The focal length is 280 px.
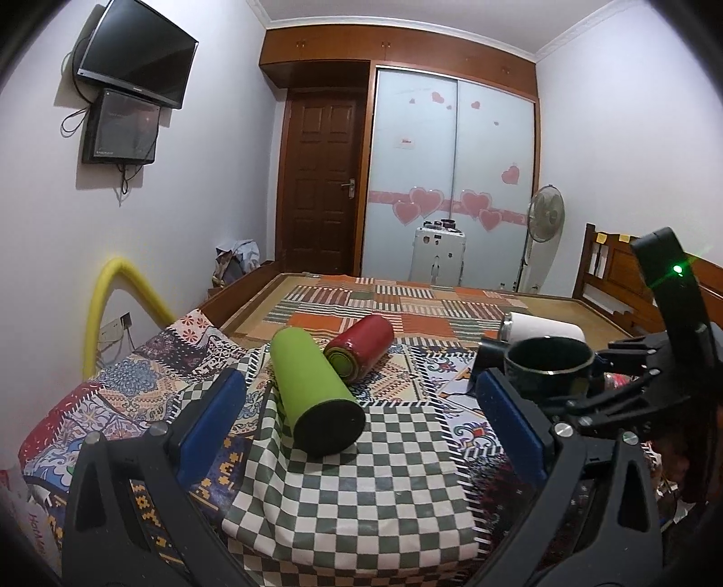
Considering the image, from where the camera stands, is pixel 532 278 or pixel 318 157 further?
pixel 318 157

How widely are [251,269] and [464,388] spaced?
1.821m

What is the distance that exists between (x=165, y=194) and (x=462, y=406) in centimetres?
156.3

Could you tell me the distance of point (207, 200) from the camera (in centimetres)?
157.8

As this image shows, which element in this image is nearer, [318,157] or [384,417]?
[384,417]

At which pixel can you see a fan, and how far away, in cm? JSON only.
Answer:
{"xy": [545, 226], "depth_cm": 163.1}

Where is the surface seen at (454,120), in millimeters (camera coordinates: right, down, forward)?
(774, -1426, 1910)

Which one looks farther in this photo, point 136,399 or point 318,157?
point 318,157

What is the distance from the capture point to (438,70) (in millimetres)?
1734

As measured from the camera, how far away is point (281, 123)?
8.143ft

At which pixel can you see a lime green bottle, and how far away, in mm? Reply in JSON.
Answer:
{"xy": [312, 389], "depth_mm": 222}

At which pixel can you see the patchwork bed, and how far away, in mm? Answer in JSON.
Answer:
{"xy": [407, 307], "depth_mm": 1124}

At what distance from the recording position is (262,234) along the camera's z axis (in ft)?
8.892

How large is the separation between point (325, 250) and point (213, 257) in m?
1.323

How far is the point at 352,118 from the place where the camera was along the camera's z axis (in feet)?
8.096

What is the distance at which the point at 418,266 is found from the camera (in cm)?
194.7

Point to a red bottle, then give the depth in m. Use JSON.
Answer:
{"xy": [362, 346], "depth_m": 0.330}

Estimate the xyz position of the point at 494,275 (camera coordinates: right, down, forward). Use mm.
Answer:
(1182, -143, 2282)

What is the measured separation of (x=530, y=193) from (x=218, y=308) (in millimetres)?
2496

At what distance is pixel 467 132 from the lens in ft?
6.345

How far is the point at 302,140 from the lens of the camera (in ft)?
8.398
